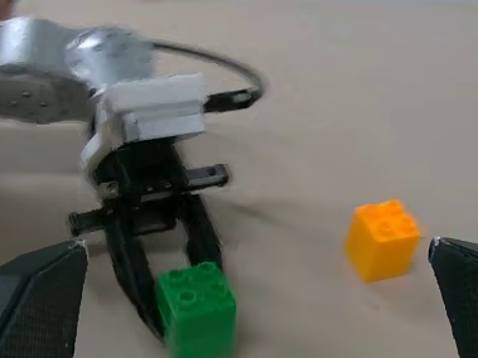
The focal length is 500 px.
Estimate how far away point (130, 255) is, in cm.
27.2
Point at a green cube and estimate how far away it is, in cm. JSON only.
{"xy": [194, 295], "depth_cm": 24.2}
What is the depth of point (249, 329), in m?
0.273
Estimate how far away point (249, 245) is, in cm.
32.4
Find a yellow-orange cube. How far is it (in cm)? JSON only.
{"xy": [385, 235], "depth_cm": 29.2}
